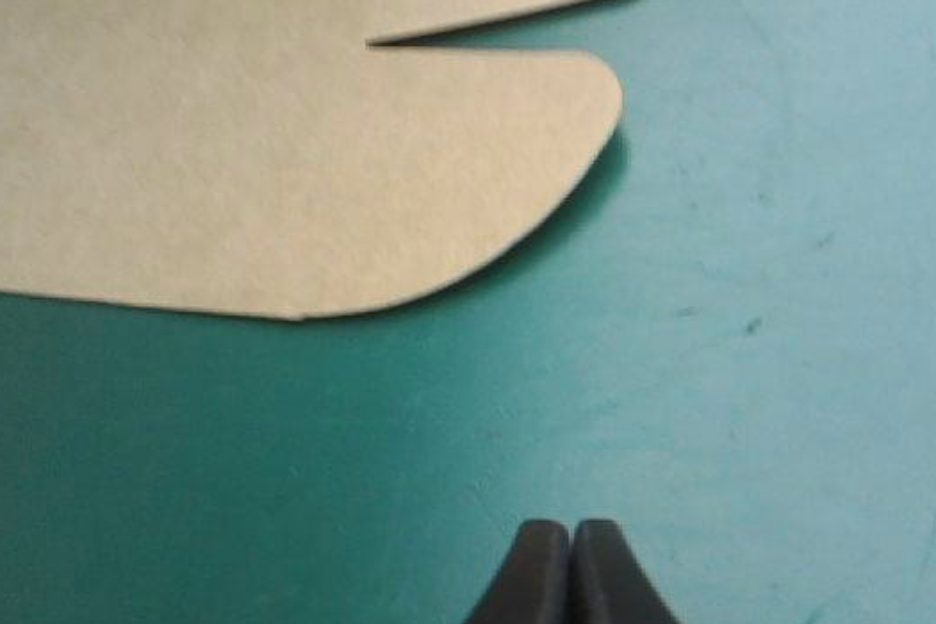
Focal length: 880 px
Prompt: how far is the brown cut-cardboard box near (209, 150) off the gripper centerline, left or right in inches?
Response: Left: 4.7 in

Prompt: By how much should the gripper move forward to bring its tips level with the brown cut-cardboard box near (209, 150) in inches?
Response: 7.9 in

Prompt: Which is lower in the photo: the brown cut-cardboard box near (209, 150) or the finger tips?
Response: The finger tips

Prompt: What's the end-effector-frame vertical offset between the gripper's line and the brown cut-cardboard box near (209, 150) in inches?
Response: Up: 1.2 in

